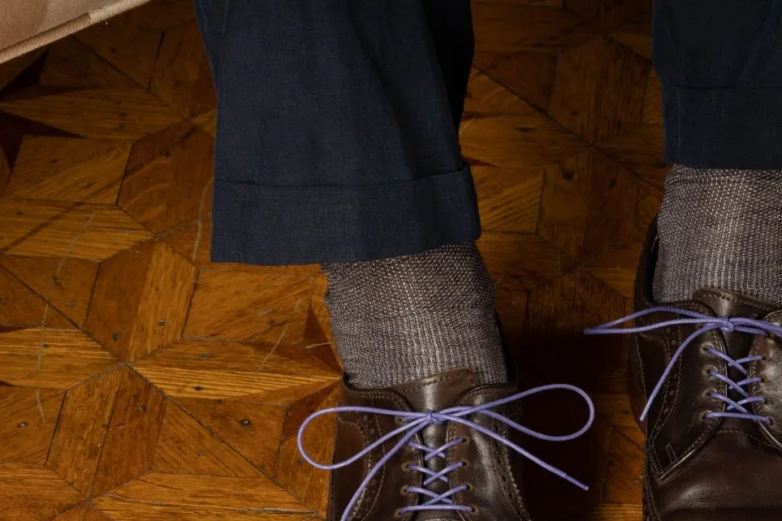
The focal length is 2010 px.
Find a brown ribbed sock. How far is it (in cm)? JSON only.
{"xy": [416, 317], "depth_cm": 105.2}
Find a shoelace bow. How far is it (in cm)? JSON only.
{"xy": [434, 453], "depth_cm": 103.3}
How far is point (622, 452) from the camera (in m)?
1.163
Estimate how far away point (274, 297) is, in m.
1.243
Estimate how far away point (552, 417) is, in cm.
117.6
